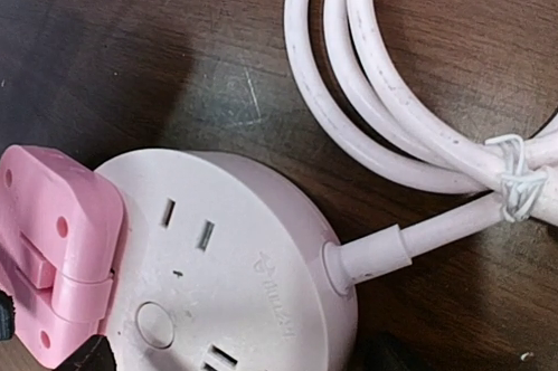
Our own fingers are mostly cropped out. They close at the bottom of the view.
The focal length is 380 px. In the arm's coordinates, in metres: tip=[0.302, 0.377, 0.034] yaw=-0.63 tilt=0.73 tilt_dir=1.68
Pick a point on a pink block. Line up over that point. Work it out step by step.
Pink block: pixel (56, 211)
Where the gripper would land: (240, 359)
Offset right in the image ≈ -0.042 m
Offset up in the image ≈ 0.040 m
Image right, in the arm's axes = (cos(yaw), sin(yaw)) = (cos(-0.63), sin(-0.63)) = (0.808, -0.589)
Image up, in the arm's axes = (-sin(yaw), cos(yaw)) = (0.589, 0.808)
Move = offset right × image right + offset up × image up = -0.042 × (0.808, -0.589) + 0.040 × (0.589, 0.808) = (-0.010, 0.057) m
Target = tip + move = (0.302, 0.377) + (-0.010, 0.057) = (0.292, 0.434) m
Distance to move = √((-0.010)² + 0.057²) = 0.058 m
Lined up to begin with (within 0.02 m)? 0.058 ≥ 0.02, so no
